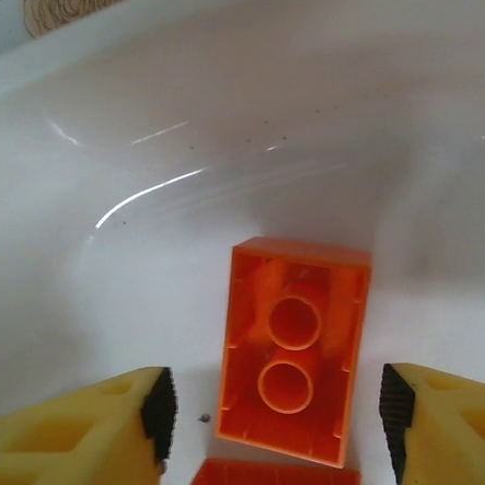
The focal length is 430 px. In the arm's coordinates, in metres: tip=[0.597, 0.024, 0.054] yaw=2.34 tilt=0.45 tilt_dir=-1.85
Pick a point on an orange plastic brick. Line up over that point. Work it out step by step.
Orange plastic brick: at (298, 293)
Spot straight below the gripper: (285, 372)
Error right in the picture: about 0.004 m
Error up in the picture: about 0.020 m
Picture right, in the arm's axes = (cos(yaw), sin(yaw)) = (cos(2.34), sin(2.34)) = (-0.696, 0.718)
Picture up, in the arm's axes = (-sin(yaw), cos(yaw)) = (-0.718, -0.696)
Move = error right * picture right + error up * picture up = 0.004 * (-0.696, 0.718) + 0.020 * (-0.718, -0.696) = (-0.017, -0.011) m
New position = tip + move = (0.597, 0.024) + (-0.017, -0.011) = (0.580, 0.013) m
Distance to move = sqrt((-0.017)^2 + (-0.011)^2) = 0.02025 m
Lined up to begin with (within 0.02 m)? 0.02025 >= 0.02, so no
